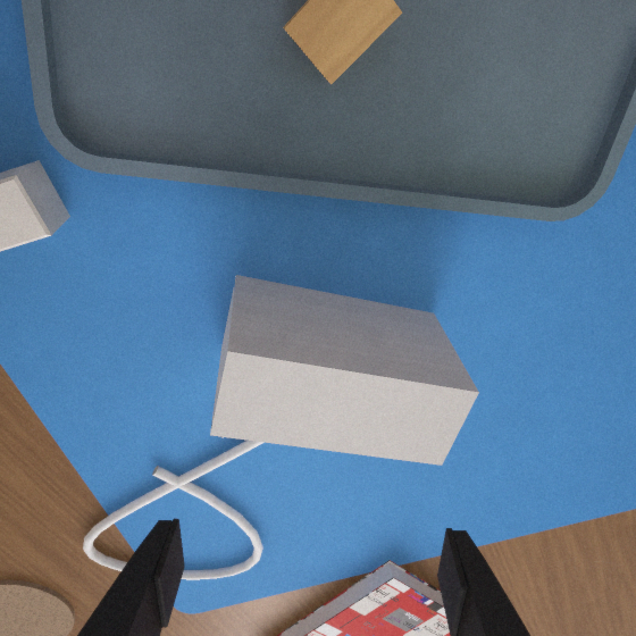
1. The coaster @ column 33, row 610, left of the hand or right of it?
Left!
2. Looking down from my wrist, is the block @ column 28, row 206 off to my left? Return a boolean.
True
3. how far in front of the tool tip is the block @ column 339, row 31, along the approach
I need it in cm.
Roughly 15.9cm ahead of the tips.
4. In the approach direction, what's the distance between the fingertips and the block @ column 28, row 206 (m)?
Close to 0.144m.
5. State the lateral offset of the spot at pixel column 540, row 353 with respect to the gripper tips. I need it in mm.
About 144mm right.
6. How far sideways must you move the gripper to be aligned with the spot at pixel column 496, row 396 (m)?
Around 0.121m right.
